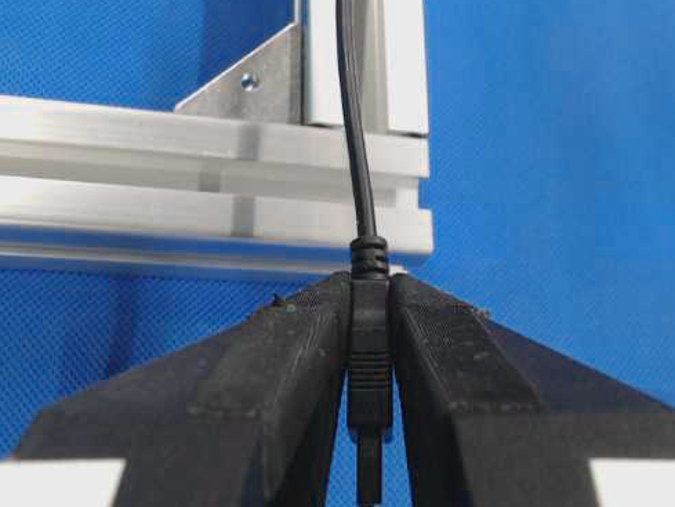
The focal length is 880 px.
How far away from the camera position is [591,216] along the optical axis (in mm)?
240

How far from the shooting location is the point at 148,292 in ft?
0.656

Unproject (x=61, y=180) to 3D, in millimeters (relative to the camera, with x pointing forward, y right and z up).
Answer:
(180, -56, 15)

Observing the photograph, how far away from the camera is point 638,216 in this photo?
0.244 metres

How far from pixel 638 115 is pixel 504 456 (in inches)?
8.26

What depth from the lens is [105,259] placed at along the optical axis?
7.39 inches

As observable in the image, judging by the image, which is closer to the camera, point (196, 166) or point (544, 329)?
point (196, 166)

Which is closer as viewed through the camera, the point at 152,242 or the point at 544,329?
the point at 152,242

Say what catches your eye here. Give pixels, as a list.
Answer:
- wire [354,104]

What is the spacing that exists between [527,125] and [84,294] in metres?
0.128

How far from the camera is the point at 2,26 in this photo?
8.42 inches

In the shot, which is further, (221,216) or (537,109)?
(537,109)

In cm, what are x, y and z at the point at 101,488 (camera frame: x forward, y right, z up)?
(6.6, -1.8, -1.8)

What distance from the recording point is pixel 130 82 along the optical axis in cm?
21.7

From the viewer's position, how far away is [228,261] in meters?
0.190

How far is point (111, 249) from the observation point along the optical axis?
7.20 inches

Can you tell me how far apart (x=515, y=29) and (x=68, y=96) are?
12.7cm

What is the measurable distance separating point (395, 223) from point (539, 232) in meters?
0.065
